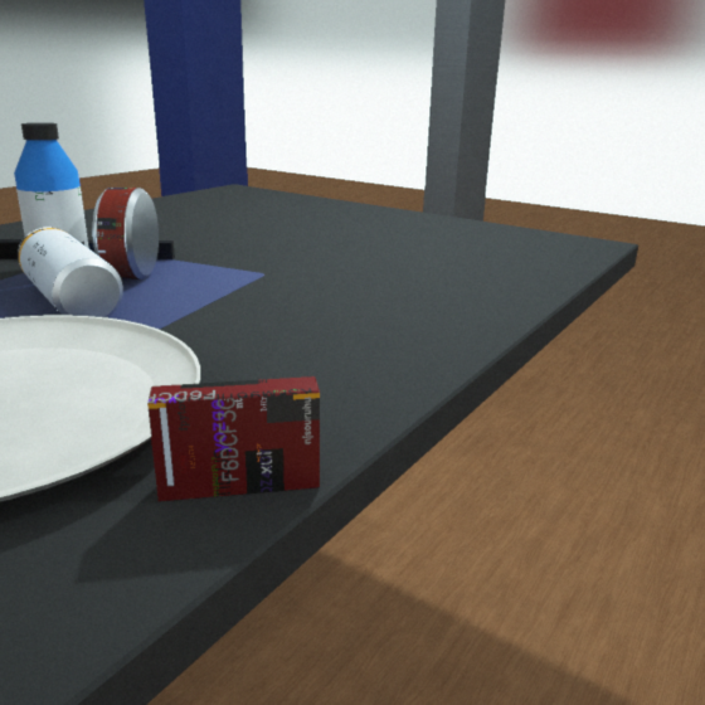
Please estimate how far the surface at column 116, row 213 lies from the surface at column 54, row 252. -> approximately 8 cm
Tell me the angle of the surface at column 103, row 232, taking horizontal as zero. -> approximately 75 degrees
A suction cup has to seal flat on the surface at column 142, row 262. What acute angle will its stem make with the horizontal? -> approximately 1 degree
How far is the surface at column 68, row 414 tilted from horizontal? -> approximately 0 degrees
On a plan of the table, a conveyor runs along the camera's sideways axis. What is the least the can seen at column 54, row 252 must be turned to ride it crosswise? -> approximately 36 degrees
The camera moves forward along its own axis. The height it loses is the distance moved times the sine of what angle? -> approximately 23 degrees
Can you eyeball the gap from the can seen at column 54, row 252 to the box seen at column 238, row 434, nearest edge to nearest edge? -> approximately 24 cm
